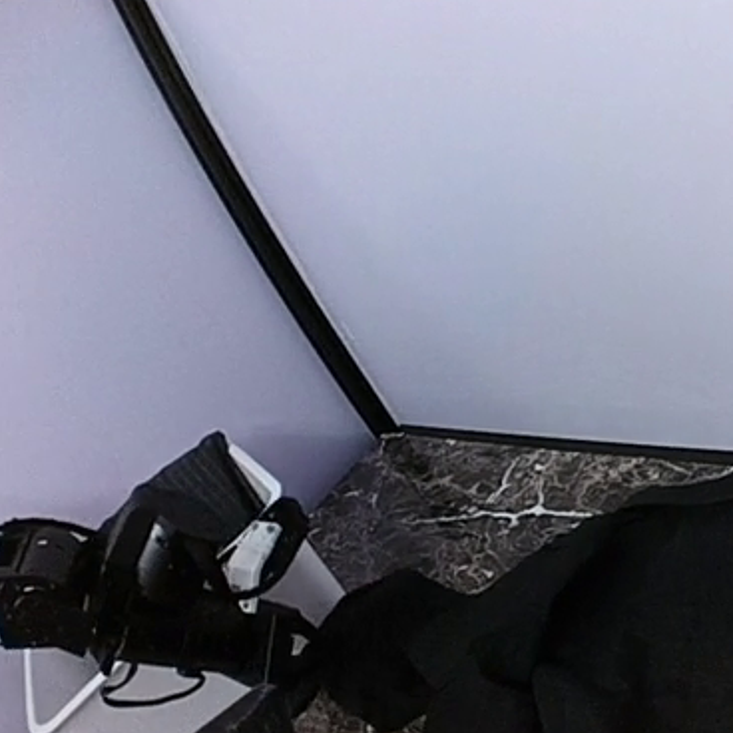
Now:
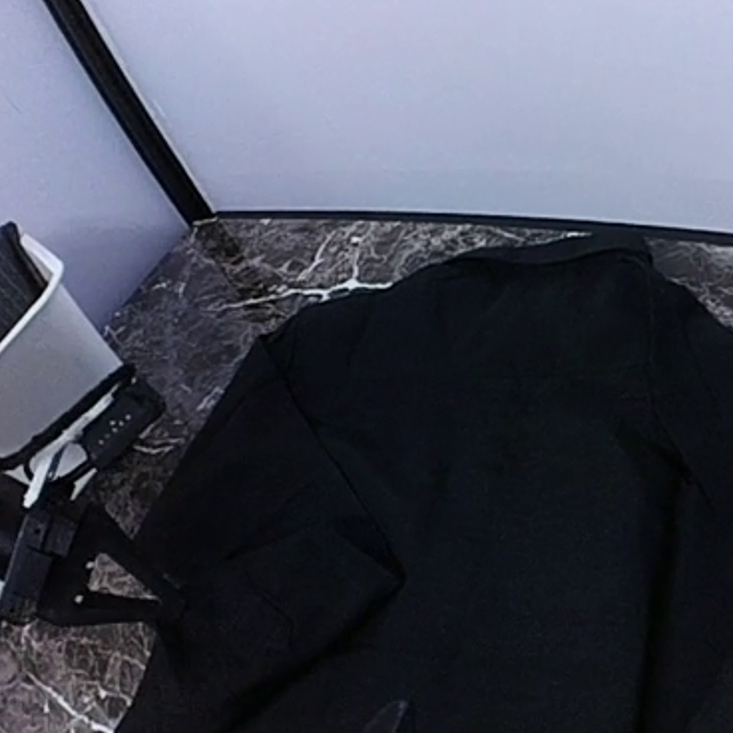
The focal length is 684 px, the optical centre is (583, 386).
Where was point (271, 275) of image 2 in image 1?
[461, 496]
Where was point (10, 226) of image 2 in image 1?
[218, 435]
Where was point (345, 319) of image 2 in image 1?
[535, 544]
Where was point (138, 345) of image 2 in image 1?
[334, 548]
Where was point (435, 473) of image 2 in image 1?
[620, 685]
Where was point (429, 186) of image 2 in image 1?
[604, 420]
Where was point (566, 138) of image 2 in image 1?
[726, 384]
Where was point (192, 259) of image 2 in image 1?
[382, 472]
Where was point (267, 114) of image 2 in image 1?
[453, 349]
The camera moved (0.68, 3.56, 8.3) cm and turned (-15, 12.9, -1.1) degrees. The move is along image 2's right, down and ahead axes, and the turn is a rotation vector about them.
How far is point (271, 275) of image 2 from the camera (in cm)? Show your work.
In image 1: (461, 496)
Lens distortion: too large to triangulate
Depth ≈ 62.6 cm
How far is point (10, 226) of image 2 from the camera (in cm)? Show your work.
In image 1: (218, 435)
Lens distortion: too large to triangulate
Depth ≈ 49.2 cm
